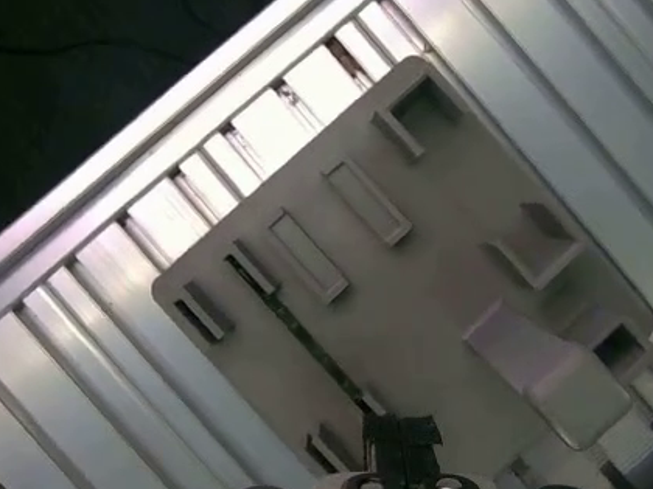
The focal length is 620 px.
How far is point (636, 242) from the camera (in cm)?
36.4
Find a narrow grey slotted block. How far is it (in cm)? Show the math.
Position in the image: (557, 376)
Edge pixels: (521, 395), (575, 343)
Apparent size = sqrt((575 - 521)**2 + (395 - 343)**2) = 75 px
Actual size ~ 2.7 cm
Depth = focal length * actual size / apparent size = 620 * 2.7 / 75 = 22.3 cm
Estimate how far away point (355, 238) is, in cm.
35.0
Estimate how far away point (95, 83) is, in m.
1.161
